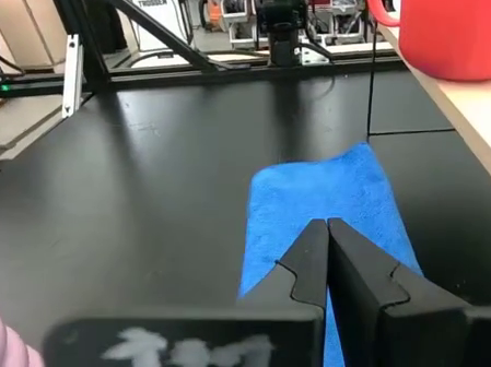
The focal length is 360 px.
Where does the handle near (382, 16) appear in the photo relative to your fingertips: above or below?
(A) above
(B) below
(A)
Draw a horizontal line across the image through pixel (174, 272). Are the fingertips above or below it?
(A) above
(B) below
(A)
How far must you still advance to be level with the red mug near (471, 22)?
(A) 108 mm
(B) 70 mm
(A)
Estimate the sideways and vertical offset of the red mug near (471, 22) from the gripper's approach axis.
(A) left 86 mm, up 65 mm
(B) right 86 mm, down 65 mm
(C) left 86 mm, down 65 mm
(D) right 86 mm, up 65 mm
(D)
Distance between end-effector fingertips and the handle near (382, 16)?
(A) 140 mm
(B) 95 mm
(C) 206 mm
(C)
